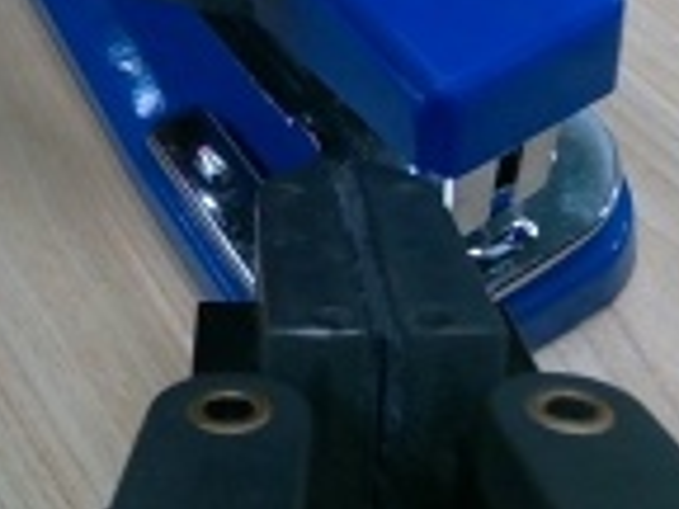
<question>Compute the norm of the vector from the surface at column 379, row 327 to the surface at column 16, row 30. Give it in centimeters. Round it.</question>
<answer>13 centimeters</answer>
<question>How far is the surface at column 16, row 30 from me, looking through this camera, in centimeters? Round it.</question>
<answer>17 centimeters</answer>
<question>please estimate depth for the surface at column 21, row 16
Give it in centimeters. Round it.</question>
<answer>17 centimeters</answer>
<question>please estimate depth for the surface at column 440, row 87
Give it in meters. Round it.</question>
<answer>0.09 meters</answer>
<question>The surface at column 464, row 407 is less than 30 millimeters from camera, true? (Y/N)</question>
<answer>N</answer>
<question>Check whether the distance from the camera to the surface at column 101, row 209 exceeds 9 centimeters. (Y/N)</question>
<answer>Y</answer>
